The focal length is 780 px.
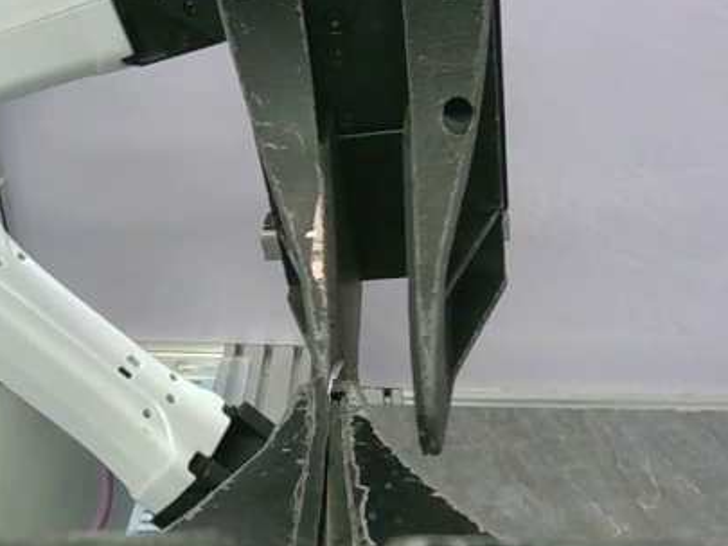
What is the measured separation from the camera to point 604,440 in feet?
2.234

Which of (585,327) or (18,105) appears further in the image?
(585,327)

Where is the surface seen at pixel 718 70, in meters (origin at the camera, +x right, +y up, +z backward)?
(0.289, 0.165, -0.651)

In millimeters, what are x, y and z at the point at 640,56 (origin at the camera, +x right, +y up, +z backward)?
(224, 175, -645)

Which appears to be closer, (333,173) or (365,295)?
(333,173)

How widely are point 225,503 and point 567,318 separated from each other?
71.5 cm

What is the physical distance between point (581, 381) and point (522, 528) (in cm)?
25.5

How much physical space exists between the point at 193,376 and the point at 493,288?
543 mm

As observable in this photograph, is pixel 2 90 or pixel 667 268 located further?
pixel 667 268

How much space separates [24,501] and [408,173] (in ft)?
1.709

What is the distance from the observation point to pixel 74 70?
1.040ft

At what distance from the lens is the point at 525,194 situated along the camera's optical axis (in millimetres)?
705

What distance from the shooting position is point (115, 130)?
26.30 inches

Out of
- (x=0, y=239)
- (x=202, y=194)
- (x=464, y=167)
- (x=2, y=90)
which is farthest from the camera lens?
(x=202, y=194)

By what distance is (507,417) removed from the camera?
702 mm

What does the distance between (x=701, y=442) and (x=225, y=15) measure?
24.62 inches

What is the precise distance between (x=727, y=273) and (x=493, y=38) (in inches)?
24.84

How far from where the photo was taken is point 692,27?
634 millimetres

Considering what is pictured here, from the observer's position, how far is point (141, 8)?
293 mm

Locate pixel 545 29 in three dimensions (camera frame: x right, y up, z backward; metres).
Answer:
(0.144, 0.193, -0.633)

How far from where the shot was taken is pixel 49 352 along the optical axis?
0.405 meters

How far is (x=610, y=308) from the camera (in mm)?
763

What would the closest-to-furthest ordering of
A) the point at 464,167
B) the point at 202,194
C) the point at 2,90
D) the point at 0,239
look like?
the point at 464,167
the point at 2,90
the point at 0,239
the point at 202,194
